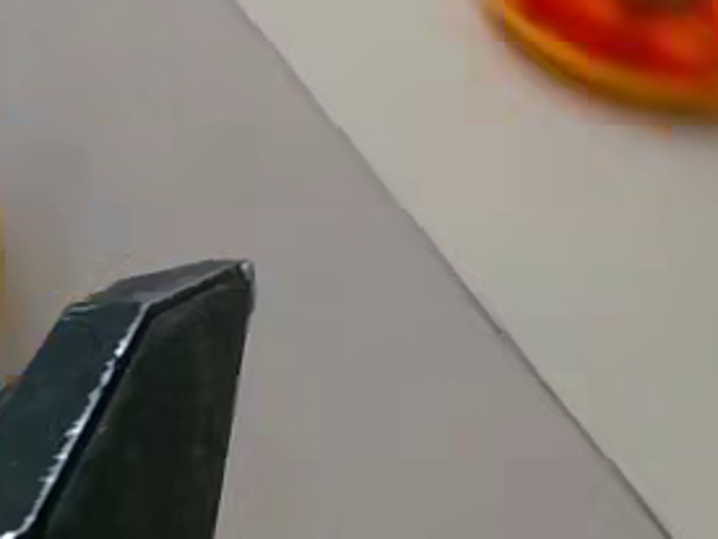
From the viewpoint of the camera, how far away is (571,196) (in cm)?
40.1

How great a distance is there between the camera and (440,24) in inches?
18.36

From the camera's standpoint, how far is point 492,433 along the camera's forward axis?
0.33m

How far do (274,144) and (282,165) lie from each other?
0.040 feet

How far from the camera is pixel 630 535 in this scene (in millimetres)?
302

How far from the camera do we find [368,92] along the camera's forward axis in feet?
1.42

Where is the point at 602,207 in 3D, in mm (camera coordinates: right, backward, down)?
(96, -397, -25)

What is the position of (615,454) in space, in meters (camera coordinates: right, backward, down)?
(0.081, -0.321, 0.058)

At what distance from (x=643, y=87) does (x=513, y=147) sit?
2.93 inches

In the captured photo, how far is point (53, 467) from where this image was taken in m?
0.07

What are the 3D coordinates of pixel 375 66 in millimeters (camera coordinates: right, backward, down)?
(8, -446, -88)

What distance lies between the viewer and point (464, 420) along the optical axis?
328 millimetres

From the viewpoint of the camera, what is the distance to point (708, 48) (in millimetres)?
464

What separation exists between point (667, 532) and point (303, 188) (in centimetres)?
18.2

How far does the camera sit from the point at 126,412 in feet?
0.23

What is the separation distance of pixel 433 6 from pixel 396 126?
8.6cm
